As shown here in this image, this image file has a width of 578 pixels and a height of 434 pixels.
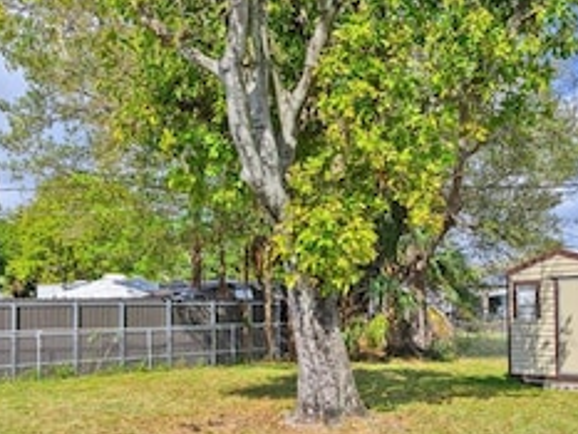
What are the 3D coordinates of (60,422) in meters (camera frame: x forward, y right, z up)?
(8.51, -2.68, -2.48)

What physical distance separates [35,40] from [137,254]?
5399mm

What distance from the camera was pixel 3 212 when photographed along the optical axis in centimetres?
3331

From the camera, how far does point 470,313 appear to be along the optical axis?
20985 mm

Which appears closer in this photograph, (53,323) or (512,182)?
(53,323)

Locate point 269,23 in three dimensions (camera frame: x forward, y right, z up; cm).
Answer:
(955, -20, 242)

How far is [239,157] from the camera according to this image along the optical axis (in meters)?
8.70

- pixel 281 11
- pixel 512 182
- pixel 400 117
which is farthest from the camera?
pixel 512 182

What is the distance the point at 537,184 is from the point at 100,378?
36.1 ft

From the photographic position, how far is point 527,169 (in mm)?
17021

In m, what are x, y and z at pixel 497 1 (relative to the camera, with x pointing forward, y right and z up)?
(9.57, 2.80, 2.81)

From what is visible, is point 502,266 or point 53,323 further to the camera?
point 502,266

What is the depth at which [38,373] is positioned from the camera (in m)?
13.7

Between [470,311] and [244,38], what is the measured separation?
14.2m

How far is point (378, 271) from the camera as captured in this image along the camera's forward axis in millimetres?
14992

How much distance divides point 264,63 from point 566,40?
4034 millimetres

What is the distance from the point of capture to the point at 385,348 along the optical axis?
55.7ft

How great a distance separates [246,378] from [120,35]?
6.56m

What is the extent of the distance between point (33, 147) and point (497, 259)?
11726mm

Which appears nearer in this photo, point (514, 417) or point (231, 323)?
point (514, 417)

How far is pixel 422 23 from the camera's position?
8781 mm

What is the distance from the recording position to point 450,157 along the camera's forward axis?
8259 mm

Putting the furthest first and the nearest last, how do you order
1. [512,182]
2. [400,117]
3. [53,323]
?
1. [512,182]
2. [53,323]
3. [400,117]
